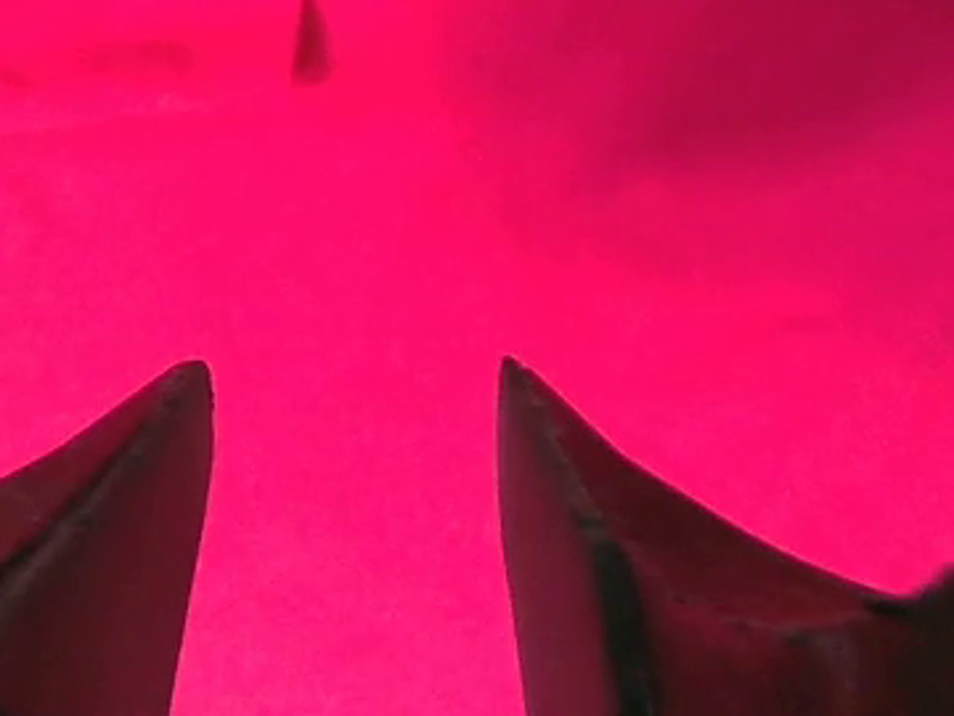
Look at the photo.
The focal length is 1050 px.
Input: State the lateral offset of the red cloth located at (785, 133) with respect to the gripper tips. Use millimetres.
Output: 69mm to the right
Input: Tell me how much farther the gripper must advance to line up with the red cloth located at (785, 133). Use millimetres.
Output: ~41mm
